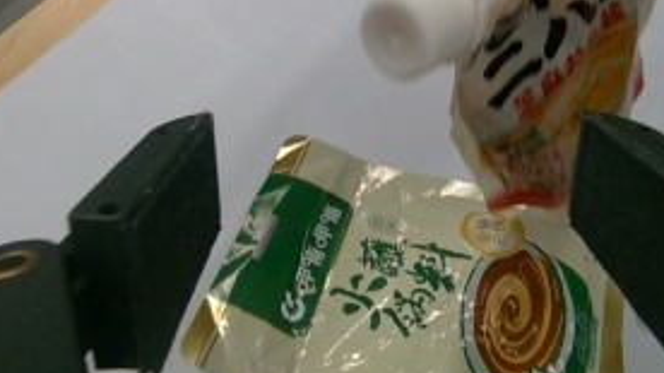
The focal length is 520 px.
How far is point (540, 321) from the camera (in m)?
0.214
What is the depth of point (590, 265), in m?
0.232
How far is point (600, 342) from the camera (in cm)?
21.4
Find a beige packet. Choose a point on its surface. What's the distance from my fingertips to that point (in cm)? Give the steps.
Where the fingertips would meet: pixel (387, 145), depth ≈ 11.2 cm
Beige packet: pixel (398, 297), depth ≈ 23.5 cm
Ahead = object depth − fingertip depth = 23.5 − 11.2 = 12.3 cm
Right of the fingertips ≈ 1.7 cm
Down from the fingertips ≈ 7.6 cm
Total distance = √(ahead² + right² + down²) = √(12.3² + 1.7² + 7.6²) = 14.6 cm
